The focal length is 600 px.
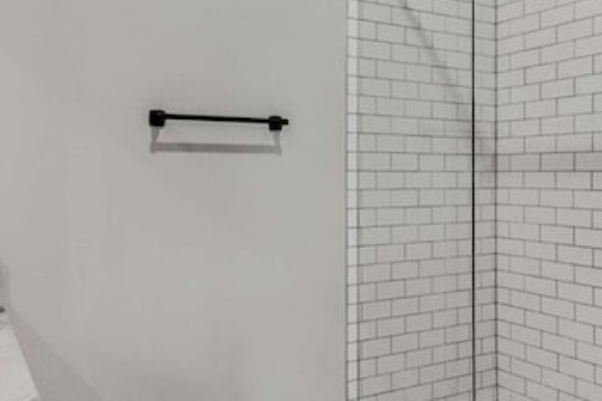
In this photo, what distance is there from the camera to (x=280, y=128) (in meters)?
2.17

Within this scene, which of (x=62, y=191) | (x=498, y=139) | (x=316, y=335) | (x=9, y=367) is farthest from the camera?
(x=498, y=139)

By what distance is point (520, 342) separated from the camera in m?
2.70

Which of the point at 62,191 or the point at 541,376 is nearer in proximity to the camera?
the point at 62,191

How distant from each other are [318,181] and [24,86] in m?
1.09

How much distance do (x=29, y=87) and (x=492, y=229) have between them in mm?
2010

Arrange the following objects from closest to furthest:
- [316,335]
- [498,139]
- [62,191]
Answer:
[62,191], [316,335], [498,139]

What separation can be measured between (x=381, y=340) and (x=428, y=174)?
2.26 feet

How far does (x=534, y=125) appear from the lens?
263 cm

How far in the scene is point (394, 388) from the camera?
2.49 m

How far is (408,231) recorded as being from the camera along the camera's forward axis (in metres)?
2.48

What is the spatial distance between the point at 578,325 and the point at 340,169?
1132 mm

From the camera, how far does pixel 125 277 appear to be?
1.92 meters

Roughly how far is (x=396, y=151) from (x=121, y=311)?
4.00 ft

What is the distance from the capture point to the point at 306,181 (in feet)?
7.41

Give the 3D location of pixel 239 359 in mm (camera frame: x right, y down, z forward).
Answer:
(-220, 554, 2157)

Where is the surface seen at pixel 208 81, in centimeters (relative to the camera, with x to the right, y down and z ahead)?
(-32, -41, 202)

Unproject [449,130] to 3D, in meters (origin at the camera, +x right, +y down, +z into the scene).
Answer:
(0.61, -0.30, 2.55)

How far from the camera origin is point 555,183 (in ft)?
8.45

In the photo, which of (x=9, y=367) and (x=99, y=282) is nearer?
(x=9, y=367)

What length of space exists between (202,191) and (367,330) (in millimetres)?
891

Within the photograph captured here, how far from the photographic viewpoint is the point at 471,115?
262cm

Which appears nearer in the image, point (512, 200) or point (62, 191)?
point (62, 191)
